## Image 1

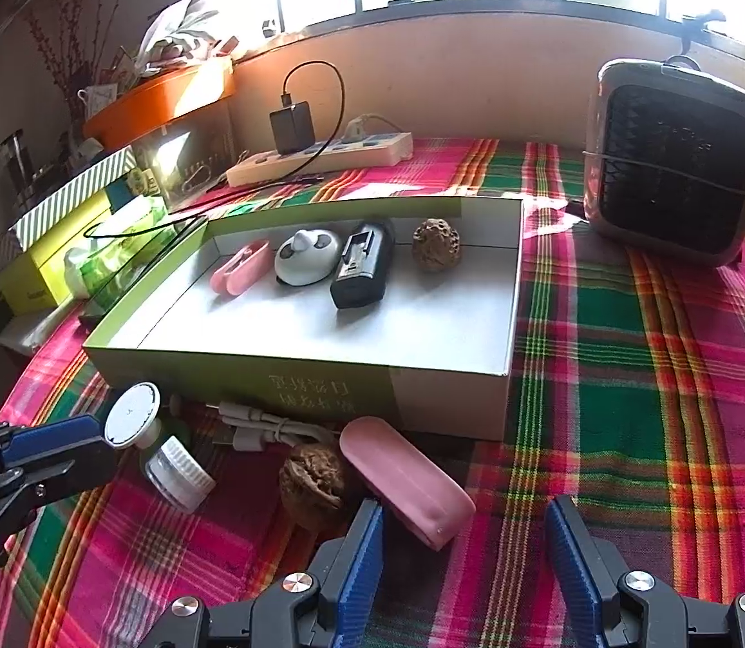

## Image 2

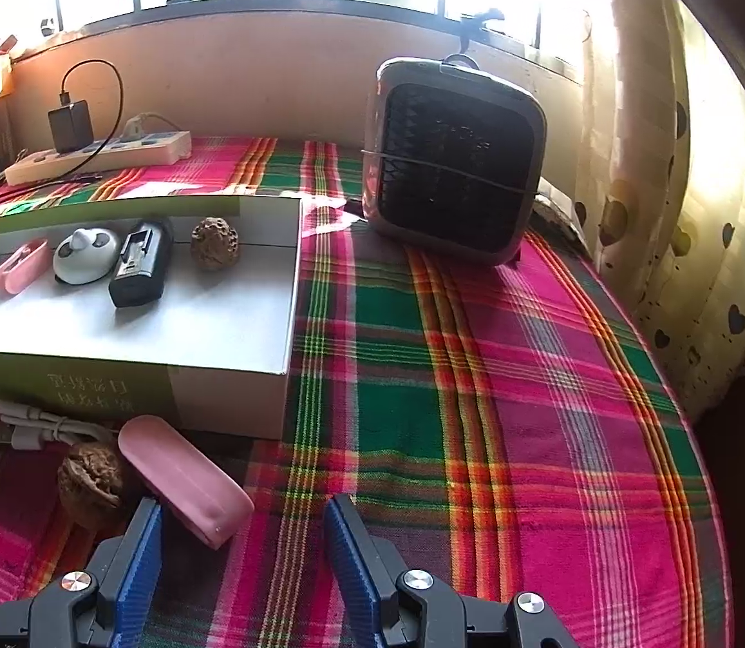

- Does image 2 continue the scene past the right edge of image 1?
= yes
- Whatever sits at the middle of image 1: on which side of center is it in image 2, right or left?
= left
